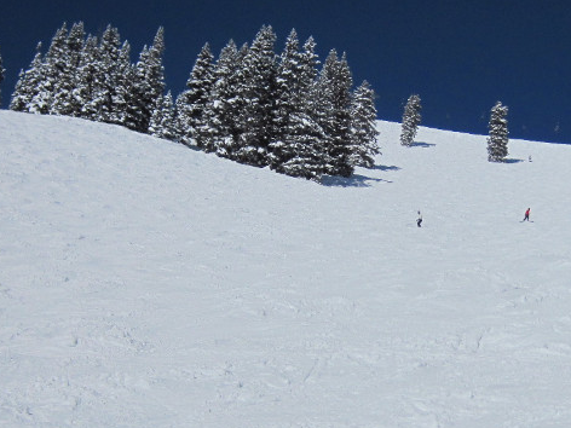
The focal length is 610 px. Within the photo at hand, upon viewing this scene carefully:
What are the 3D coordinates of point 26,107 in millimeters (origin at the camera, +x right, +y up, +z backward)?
(-25115, 10269, -65781)

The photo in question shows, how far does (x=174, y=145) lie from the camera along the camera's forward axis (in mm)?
41362

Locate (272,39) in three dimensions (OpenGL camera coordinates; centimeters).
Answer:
(-70, 1336, -4923)

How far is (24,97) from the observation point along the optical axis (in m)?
66.7

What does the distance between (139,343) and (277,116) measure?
1401 inches

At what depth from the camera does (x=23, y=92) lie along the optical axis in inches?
2635

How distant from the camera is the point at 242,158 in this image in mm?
46575

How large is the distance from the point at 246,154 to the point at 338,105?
11.5m

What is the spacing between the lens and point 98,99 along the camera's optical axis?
183ft

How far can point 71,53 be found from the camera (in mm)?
63325

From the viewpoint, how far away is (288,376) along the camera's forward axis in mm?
11836

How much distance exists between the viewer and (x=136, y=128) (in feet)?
191

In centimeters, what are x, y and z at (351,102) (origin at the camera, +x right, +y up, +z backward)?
(651, 1053, -5898)

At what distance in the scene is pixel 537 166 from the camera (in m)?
73.4
